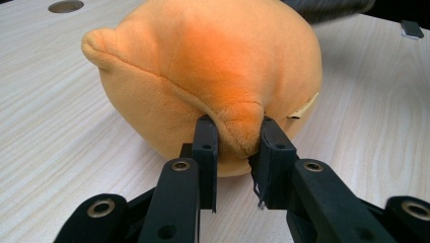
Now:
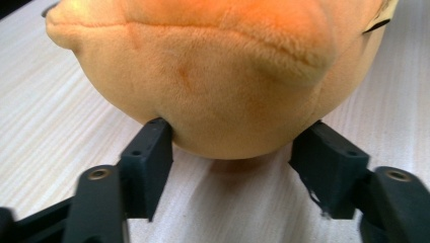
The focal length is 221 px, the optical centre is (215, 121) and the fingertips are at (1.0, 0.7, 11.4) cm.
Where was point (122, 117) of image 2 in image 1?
[113, 119]
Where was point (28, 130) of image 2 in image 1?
[23, 114]
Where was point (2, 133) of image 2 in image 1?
out of view
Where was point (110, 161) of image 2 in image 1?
[96, 156]
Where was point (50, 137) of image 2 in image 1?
[44, 124]
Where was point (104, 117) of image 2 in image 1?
[97, 116]
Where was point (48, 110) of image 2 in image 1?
[45, 100]
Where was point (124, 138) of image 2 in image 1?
[112, 137]
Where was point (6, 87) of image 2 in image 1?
[4, 70]
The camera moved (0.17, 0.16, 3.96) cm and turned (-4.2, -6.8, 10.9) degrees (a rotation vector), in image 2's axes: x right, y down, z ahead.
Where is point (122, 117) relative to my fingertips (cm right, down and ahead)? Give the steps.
Same point in image 1: (113, 119)
Lens distortion: small
With the camera's turn undone = (113, 119) rotated by (4.2, 6.8, -10.9) degrees = (143, 119)
Disparity in x = 143 - 122 = 21 px
Pixels from centre = 143 - 215 = -72 px
Depth = (focal length * move right - pixels from centre * move ahead) / disparity = (221 * 0.17 - (-72) * 3.96) / 21 = (37.57 - (-285.12)) / 21 = 322.69 / 21 = 15.4 cm
Right of the camera = (x - centre x) * depth / focal length = (122 - 215) * 15.4 / 221 = -6.5 cm
Down from the camera = (y - centre y) * depth / focal length = (117 - 121) * 15.4 / 221 = -0.3 cm
Offset = (right, down, depth) - fingertips = (-6.5, -0.3, 15.4) - (1.0, 0.7, 11.4) = (-7.5, -1.0, 4.0) cm
Between the fingers? no
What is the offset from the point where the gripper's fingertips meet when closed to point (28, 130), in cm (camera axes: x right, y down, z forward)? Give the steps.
Same point in image 1: (23, 114)
Lens distortion: small
With the camera's turn undone = (23, 114) rotated by (4.2, 6.8, -10.9) degrees = (65, 130)
Disparity in x = 65 - 28 = 37 px
Pixels from centre = 65 - 215 = -150 px
Depth = (focal length * move right - pixels from centre * move ahead) / disparity = (221 * 0.17 - (-150) * 3.96) / 37 = (37.57 - (-594)) / 37 = 631.57 / 37 = 17.1 cm
Right of the camera = (x - centre x) * depth / focal length = (28 - 215) * 17.1 / 221 = -14.5 cm
Down from the camera = (y - centre y) * depth / focal length = (130 - 121) * 17.1 / 221 = 0.7 cm
Offset = (right, down, depth) - fingertips = (-14.5, 0.7, 17.1) - (1.0, 0.7, 11.4) = (-15.5, 0.0, 5.7) cm
Between the fingers? no
